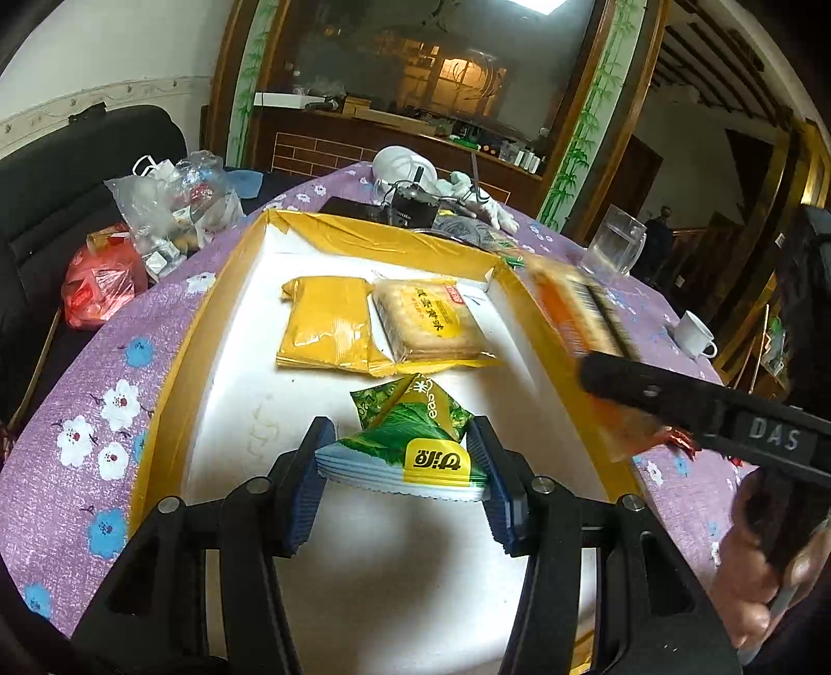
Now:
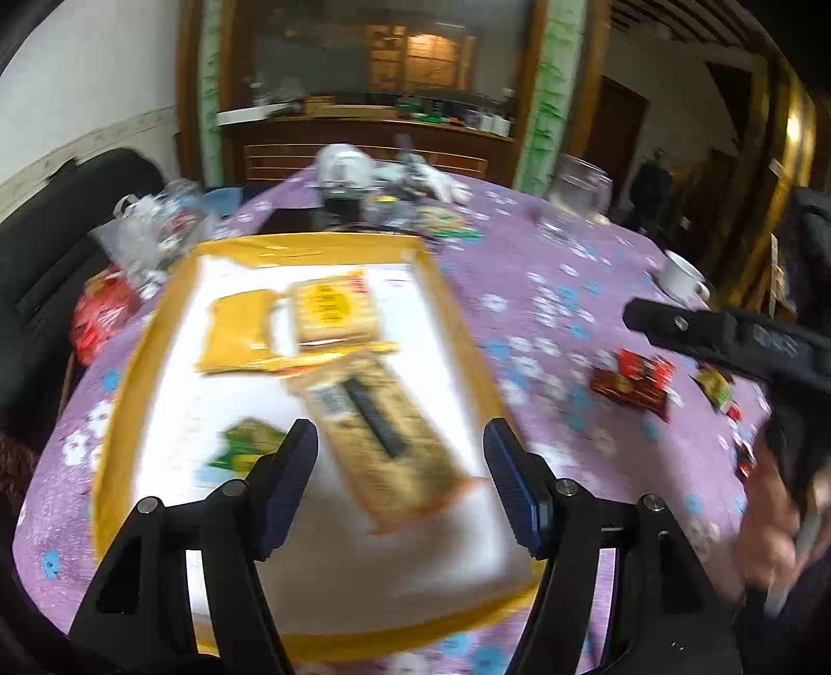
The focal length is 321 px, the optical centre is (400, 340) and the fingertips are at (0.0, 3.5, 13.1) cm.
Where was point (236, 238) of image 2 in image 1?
[312, 214]
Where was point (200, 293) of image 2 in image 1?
[259, 268]
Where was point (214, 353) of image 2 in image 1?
[304, 342]
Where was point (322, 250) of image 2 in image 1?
[406, 250]
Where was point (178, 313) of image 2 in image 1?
[240, 285]
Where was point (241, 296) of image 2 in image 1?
[332, 280]
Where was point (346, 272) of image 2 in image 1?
[430, 279]
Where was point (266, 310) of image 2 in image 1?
[365, 302]
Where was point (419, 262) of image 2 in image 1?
[497, 284]
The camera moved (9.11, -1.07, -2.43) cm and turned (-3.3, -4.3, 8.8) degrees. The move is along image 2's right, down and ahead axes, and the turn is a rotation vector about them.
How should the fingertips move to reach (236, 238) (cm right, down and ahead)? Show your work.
Same point in image 1: (312, 214)
Lens distortion: too large to triangulate
Depth ~ 27.7 cm
Right of the camera ~ -16.2 cm
Down from the camera ~ -10.1 cm
From the fingertips = (right, down, depth) - fingertips = (-16.2, -10.1, 27.7) - (0.0, 3.5, 13.1) = (-16.2, -13.6, 14.6) cm
Between the fingers? no
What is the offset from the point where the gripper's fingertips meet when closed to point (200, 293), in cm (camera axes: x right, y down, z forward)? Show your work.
Same point in image 1: (259, 268)
Lens distortion: too large to triangulate
Depth ~ 26.9 cm
Right of the camera ~ -19.6 cm
Down from the camera ~ -4.6 cm
From the fingertips = (right, down, depth) - fingertips = (-19.6, -4.6, 26.9) - (0.0, 3.5, 13.1) = (-19.6, -8.1, 13.8) cm
Between the fingers? no
